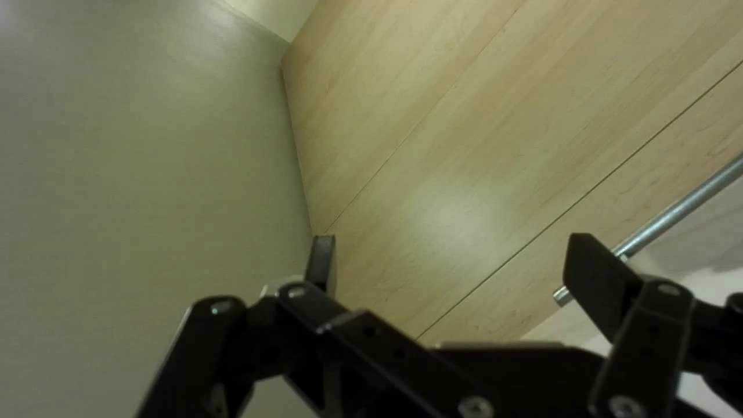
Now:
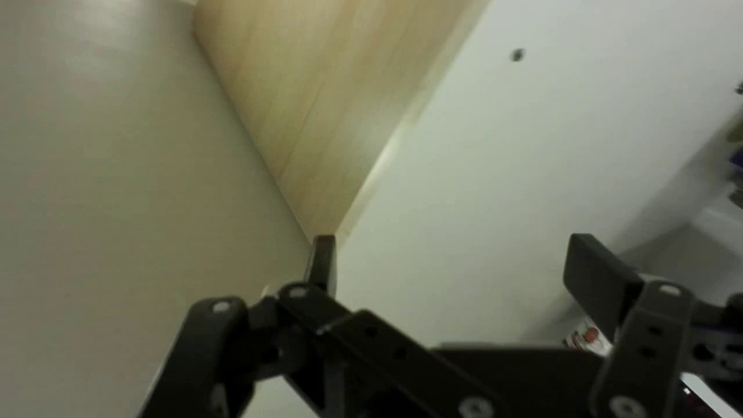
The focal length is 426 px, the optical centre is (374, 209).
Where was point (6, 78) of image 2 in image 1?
[89, 82]
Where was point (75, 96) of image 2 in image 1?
[147, 112]
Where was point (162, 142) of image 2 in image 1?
[214, 175]
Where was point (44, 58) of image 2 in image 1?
[132, 69]
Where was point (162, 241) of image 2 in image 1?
[177, 287]
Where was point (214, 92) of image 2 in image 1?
[282, 131]
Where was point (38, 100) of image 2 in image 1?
[110, 110]
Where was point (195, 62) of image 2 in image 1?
[274, 98]
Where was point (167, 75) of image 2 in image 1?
[242, 107]
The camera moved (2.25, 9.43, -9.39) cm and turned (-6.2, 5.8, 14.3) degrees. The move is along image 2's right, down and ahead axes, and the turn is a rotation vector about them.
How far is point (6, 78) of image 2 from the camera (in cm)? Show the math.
Match in image 1: (89, 82)
Lens distortion: small
With the camera's turn undone = (89, 82) rotated by (6.2, -5.8, -14.3) degrees = (-21, 108)
Shift in y = 108 - 78 = 30 px
Pixels from centre = 108 - 209 = -101 px
Depth = (focal length · move down - pixels from centre · move ahead) / shift = (426 · 9.43 - (-101) · (-9.39)) / 30 = (4017.18 - 948.39) / 30 = 3068.79 / 30 = 102.3 cm
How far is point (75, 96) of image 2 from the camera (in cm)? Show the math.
Match in image 1: (147, 112)
Lens distortion: small
With the camera's turn undone = (147, 112) rotated by (6.2, -5.8, -14.3) degrees = (57, 126)
Shift in y = 126 - 96 = 30 px
Pixels from centre = 126 - 209 = -83 px
Depth = (focal length · move down - pixels from centre · move ahead) / shift = (426 · 9.43 - (-83) · (-9.39)) / 30 = (4017.18 - 779.37) / 30 = 3237.81 / 30 = 107.9 cm
